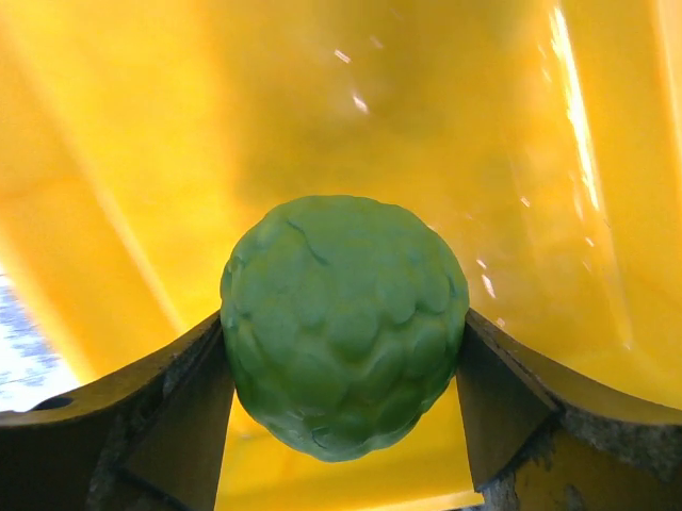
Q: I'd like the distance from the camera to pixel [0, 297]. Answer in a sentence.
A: Its depth is about 26.0 cm.
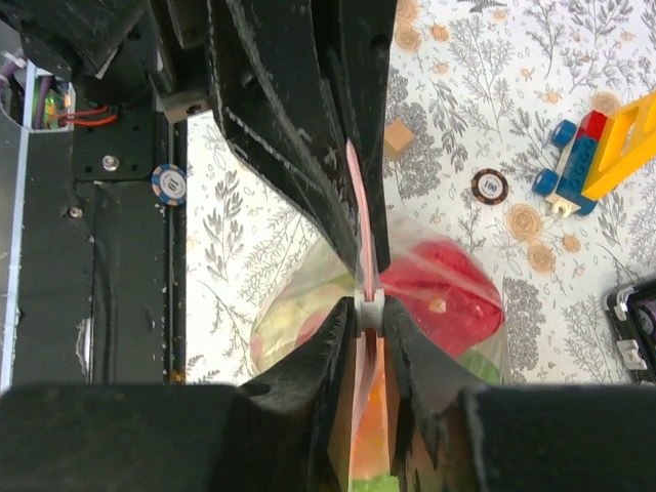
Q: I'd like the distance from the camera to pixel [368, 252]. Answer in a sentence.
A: Its depth is about 14.5 cm.
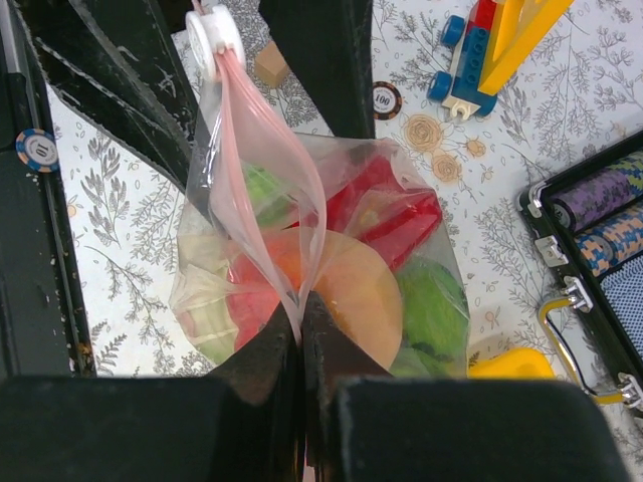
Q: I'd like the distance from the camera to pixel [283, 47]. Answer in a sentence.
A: Its depth is about 16.9 cm.
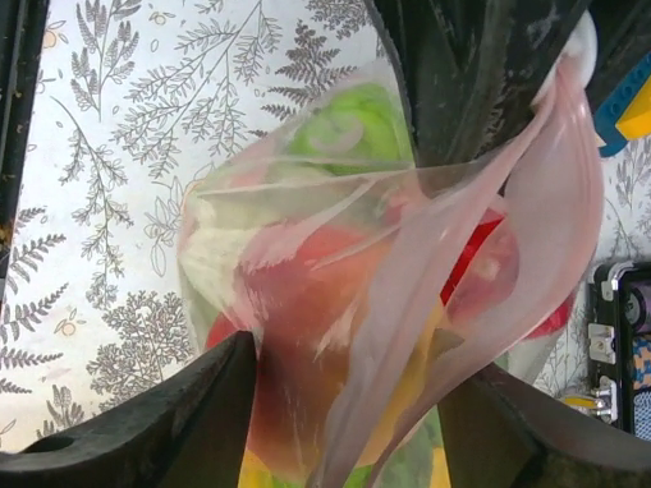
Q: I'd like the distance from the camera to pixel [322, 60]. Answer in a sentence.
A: Its depth is about 38.1 cm.
